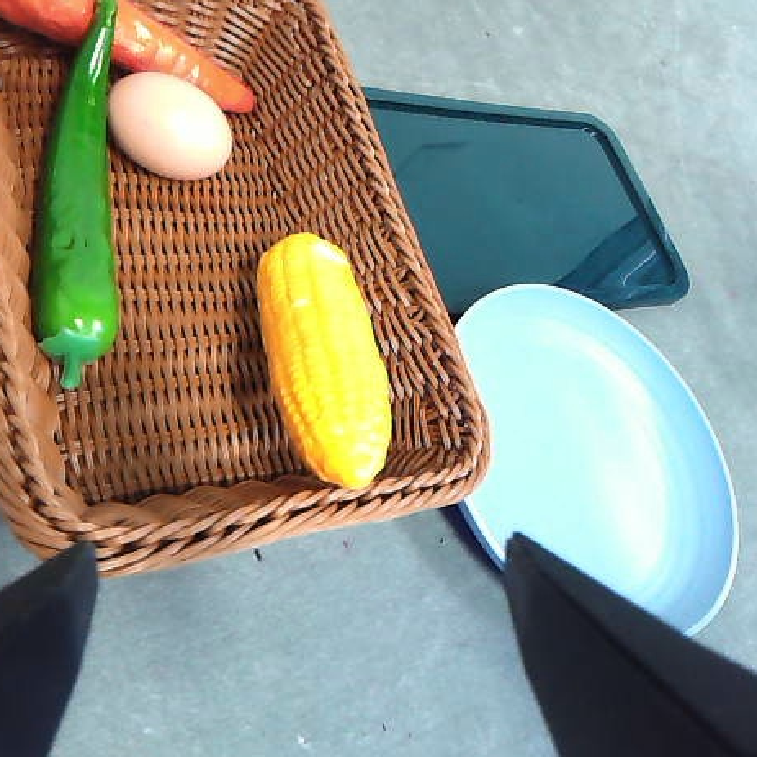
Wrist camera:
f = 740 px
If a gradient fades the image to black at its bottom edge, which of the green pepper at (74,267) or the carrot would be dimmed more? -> the green pepper
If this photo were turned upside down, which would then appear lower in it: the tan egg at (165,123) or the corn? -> the tan egg
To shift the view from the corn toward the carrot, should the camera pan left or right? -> left
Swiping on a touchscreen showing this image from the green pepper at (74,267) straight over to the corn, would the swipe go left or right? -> right
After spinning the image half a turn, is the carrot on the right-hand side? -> yes
